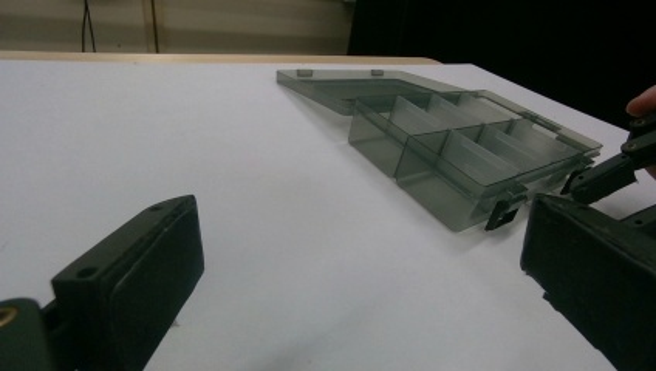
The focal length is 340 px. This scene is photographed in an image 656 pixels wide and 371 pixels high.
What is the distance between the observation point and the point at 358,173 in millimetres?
260

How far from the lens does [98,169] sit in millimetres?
206

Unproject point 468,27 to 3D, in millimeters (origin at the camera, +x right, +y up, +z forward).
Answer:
(504, 574, 1203)

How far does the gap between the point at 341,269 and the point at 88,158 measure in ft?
0.573

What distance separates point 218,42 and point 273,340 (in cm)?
157.4

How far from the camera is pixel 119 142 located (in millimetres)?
232

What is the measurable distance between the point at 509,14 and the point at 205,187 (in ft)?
3.963

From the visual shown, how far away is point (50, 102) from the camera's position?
256 millimetres

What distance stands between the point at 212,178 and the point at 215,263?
0.072 meters

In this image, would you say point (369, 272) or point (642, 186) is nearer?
point (369, 272)

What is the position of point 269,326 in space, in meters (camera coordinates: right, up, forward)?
(-0.026, -0.062, 0.147)

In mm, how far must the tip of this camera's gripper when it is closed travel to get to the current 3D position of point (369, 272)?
81

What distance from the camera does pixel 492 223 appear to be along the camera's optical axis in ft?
0.729

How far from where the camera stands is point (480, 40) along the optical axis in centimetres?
116.5

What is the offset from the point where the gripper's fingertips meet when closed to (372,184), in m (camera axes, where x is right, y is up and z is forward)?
(0.023, 0.008, 0.139)

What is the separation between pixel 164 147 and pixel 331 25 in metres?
1.742

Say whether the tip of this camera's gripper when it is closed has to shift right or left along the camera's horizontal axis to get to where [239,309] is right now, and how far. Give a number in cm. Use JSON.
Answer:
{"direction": "left", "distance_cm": 5.0}

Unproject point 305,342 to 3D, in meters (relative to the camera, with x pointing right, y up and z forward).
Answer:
(-0.010, -0.068, 0.144)

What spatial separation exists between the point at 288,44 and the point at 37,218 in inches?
66.06

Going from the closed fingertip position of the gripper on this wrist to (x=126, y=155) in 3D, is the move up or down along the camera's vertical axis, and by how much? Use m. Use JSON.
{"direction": "up", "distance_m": 0.028}

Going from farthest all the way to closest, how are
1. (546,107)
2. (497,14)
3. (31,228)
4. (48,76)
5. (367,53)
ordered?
(367,53) → (497,14) → (546,107) → (48,76) → (31,228)

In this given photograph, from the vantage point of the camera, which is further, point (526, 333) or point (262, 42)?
point (262, 42)

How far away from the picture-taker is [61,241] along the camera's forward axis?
0.524ft

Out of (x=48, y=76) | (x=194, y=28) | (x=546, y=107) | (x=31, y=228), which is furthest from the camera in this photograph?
(x=194, y=28)

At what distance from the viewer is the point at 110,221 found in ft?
0.576

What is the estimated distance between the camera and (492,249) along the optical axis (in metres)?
0.218
